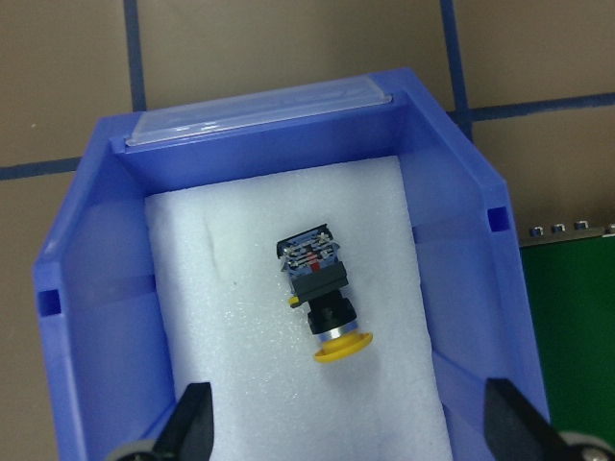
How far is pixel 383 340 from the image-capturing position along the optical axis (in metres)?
0.293

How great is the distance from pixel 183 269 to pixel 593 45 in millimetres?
352

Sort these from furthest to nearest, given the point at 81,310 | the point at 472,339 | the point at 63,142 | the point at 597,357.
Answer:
the point at 63,142 > the point at 597,357 > the point at 472,339 > the point at 81,310

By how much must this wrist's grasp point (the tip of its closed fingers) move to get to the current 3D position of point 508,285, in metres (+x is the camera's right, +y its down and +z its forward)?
(0.072, -0.035, 0.030)

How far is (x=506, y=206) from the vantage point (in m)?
0.191

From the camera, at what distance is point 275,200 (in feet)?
0.978

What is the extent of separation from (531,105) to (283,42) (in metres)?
0.194

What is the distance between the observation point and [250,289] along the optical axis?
29.2cm

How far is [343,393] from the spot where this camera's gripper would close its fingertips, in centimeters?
13.7

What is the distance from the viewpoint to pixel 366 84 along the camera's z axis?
0.910 feet

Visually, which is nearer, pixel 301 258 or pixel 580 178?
pixel 301 258

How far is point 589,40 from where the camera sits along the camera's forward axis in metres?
0.345

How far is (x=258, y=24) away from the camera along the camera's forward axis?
1.095 feet

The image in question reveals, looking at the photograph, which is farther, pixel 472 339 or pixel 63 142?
pixel 63 142

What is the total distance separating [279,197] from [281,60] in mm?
111

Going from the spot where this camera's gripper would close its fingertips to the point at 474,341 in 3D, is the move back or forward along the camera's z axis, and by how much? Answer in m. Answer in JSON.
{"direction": "forward", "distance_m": 0.067}

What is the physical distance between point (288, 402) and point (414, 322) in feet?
0.319

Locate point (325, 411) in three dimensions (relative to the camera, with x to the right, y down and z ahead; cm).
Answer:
(1.0, 11.6, 28.7)

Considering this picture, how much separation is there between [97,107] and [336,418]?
27.5 centimetres

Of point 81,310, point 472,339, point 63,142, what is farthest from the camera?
point 63,142

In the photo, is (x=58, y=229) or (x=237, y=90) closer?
(x=58, y=229)

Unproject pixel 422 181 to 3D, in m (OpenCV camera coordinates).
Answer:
(0.066, -0.030, 0.264)

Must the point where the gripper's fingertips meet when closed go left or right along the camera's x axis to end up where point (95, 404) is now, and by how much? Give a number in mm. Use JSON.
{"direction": "left", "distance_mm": 106}

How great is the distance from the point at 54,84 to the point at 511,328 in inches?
13.33

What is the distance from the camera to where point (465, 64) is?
13.36 inches

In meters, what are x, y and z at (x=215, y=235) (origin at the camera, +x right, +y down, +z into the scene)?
(-0.062, 0.002, 0.295)

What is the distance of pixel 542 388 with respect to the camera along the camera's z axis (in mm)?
186
